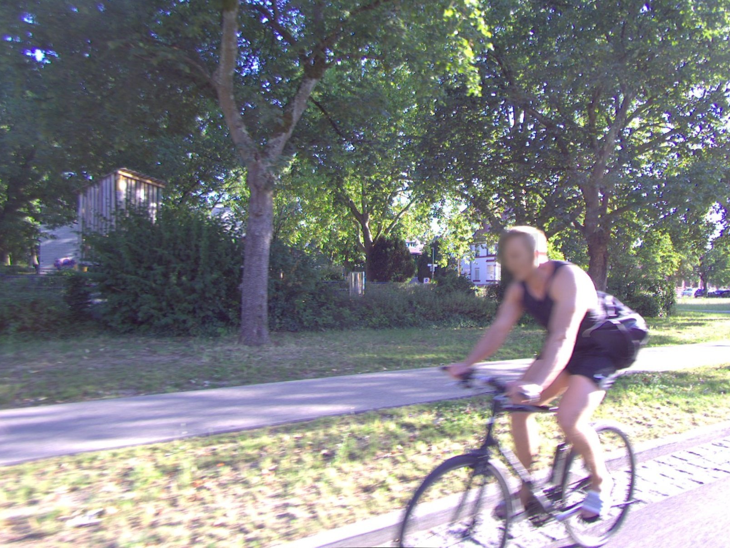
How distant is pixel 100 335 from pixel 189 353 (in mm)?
2474

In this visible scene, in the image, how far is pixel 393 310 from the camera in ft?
36.9

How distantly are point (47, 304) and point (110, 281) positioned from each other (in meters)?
1.04

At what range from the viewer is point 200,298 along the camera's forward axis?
29.4 ft

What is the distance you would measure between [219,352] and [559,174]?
10178 millimetres

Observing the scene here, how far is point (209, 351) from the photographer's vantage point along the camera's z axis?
7.18m

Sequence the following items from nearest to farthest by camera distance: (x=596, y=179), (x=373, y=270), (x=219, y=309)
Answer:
(x=219, y=309) → (x=596, y=179) → (x=373, y=270)

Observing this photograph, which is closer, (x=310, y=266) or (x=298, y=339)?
(x=298, y=339)

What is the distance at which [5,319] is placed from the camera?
26.0 feet

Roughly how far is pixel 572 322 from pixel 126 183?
1437cm

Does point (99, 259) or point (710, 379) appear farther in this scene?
point (99, 259)

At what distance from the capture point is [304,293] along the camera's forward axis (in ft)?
34.0

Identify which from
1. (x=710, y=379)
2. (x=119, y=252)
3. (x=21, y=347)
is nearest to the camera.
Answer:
(x=710, y=379)

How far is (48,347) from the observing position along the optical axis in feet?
23.5

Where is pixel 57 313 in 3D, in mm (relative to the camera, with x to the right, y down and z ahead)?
(-5827, 729, 8866)

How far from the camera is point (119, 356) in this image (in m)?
6.65

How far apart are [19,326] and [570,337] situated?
8.98m

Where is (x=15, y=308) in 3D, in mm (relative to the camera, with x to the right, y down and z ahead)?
(-5963, 566, 8025)

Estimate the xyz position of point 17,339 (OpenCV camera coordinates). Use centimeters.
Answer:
(-567, 103, 767)

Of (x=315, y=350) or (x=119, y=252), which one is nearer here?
(x=315, y=350)

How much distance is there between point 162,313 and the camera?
29.1 feet

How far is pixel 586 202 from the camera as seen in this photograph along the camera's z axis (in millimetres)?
12151

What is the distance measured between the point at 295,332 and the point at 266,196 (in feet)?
8.91
